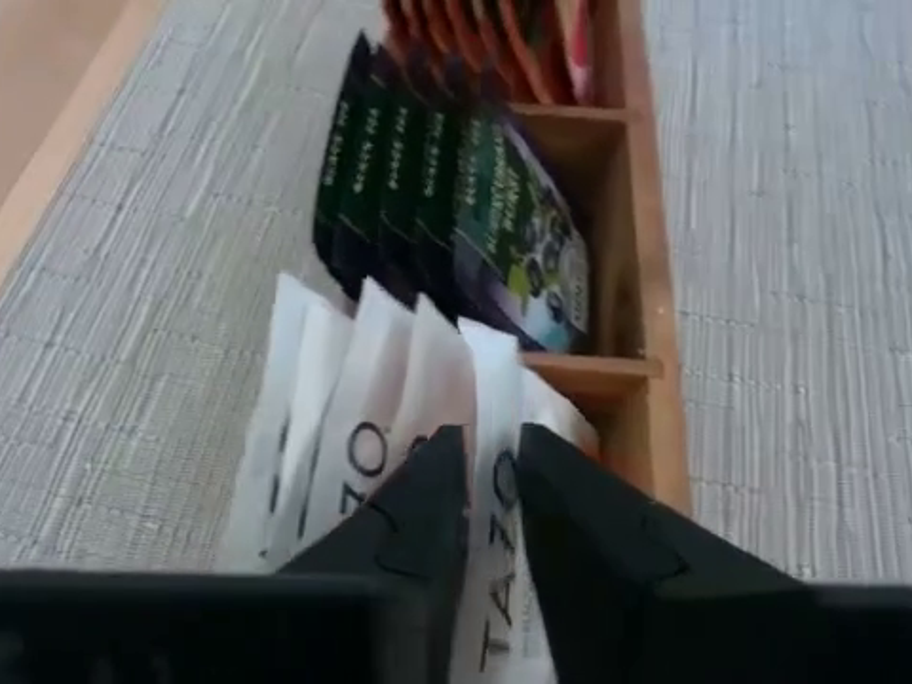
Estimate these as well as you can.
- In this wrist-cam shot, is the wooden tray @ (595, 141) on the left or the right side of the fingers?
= right
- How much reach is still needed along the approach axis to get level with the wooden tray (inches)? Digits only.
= 3.3
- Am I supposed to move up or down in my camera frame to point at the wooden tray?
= up
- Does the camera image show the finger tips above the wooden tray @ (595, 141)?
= no
